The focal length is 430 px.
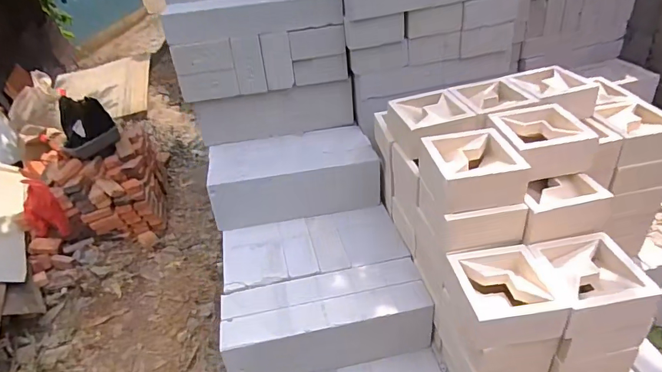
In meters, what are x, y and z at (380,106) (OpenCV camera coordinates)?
(0.169, -0.275, 1.468)

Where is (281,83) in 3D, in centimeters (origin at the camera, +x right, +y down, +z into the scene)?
(-16.3, -33.6, 139.7)

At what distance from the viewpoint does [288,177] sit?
4.456 feet

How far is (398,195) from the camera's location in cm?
127.0

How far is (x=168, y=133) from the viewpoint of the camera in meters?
2.744

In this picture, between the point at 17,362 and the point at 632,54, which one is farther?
the point at 632,54

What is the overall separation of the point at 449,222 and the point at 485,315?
0.204m

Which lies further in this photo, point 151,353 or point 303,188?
point 151,353

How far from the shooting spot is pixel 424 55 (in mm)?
1376

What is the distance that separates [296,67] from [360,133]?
12.33 inches

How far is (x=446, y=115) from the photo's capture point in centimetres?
113.7

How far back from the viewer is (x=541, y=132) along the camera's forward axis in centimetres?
104.2

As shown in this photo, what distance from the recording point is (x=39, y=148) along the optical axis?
7.352ft

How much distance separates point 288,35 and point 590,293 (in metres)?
1.058

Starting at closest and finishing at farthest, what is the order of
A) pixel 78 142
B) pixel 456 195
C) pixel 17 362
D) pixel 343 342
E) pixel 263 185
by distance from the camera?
pixel 456 195 → pixel 343 342 → pixel 263 185 → pixel 17 362 → pixel 78 142

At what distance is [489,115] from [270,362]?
2.829ft

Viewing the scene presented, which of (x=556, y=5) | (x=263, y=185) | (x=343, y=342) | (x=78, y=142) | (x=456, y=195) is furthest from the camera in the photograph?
(x=78, y=142)

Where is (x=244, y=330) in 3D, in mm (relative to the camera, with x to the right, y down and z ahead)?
(-220, 369, 1089)

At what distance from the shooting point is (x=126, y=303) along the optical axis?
1.779m

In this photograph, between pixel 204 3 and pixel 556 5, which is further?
pixel 556 5

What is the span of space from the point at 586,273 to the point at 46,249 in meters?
2.084

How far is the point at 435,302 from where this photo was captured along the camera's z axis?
1112mm

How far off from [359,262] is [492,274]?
1.373ft
